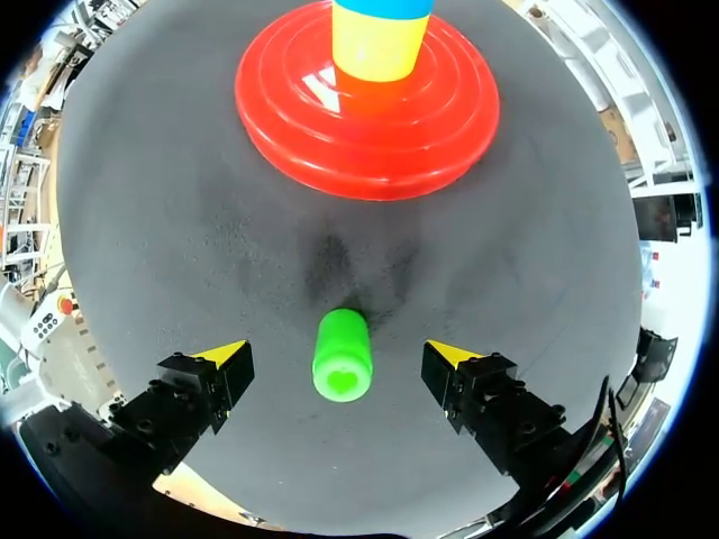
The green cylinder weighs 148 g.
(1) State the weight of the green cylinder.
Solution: The green cylinder weighs 148 g.
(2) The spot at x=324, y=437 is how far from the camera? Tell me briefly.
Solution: 13.8 cm or so.
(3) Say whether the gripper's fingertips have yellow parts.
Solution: Yes, there is yellow on both of the gripper's fingertips.
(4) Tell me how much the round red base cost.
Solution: I can't tell the price of the round red base from the photo.
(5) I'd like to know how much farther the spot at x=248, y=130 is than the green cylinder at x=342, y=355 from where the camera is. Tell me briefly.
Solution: Roughly 2.6 cm.
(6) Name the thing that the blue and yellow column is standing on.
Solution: It is standing on a round red base.
